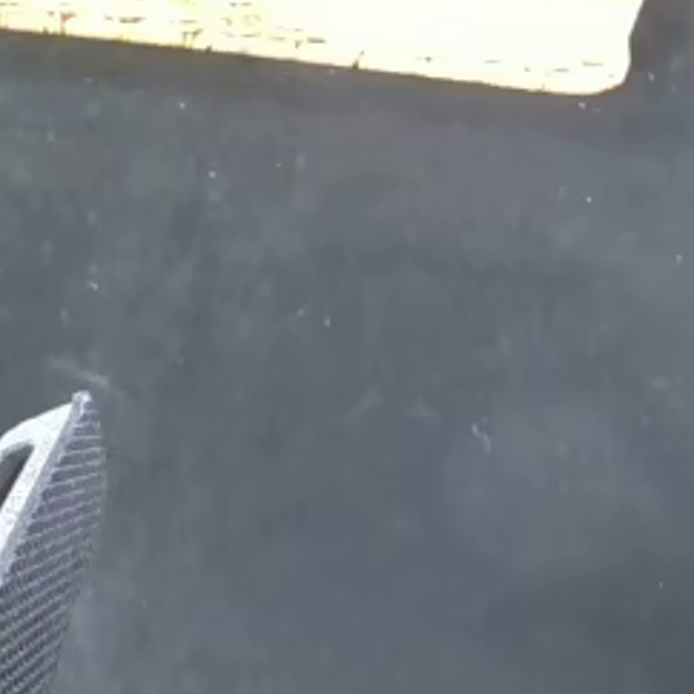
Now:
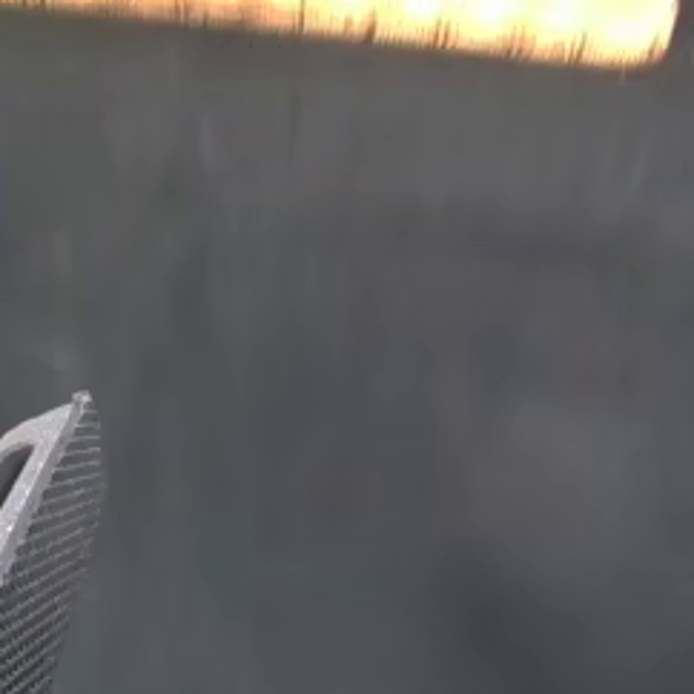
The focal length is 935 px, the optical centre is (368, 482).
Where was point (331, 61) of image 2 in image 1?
[323, 96]
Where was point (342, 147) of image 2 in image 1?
[332, 177]
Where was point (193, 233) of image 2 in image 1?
[202, 260]
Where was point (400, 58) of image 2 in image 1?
[383, 93]
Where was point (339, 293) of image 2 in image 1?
[328, 316]
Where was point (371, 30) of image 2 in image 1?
[359, 59]
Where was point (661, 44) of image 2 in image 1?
[620, 73]
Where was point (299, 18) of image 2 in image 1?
[291, 50]
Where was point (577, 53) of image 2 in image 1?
[544, 81]
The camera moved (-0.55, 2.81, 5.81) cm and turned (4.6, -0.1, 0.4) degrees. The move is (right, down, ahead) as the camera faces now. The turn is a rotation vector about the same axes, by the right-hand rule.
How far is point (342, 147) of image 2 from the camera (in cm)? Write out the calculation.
In image 1: (332, 177)
Lens distortion: small
Corrected for the turn = (332, 177) rotated by (-4.6, 0.1, -0.4) degrees = (333, 258)
Parallax in y = 258 − 147 = 111 px
Pixels from centre = 258 − 482 = -224 px
Depth = (focal length × move down − pixels from centre × move ahead) / parallax = (935 × 2.81 − (-224) × 5.81) / 111 = (2627.35 − (-1301.44)) / 111 = 3928.79 / 111 = 35.4 cm
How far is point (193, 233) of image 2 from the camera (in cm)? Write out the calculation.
In image 1: (202, 260)
Lens distortion: small
Corrected for the turn = (202, 260) rotated by (-4.6, 0.1, -0.4) degrees = (205, 339)
Parallax in y = 339 − 233 = 106 px
Pixels from centre = 339 − 482 = -143 px
Depth = (focal length × move down − pixels from centre × move ahead) / parallax = (935 × 2.81 − (-143) × 5.81) / 106 = (2627.35 − (-830.83)) / 106 = 3458.18 / 106 = 32.6 cm
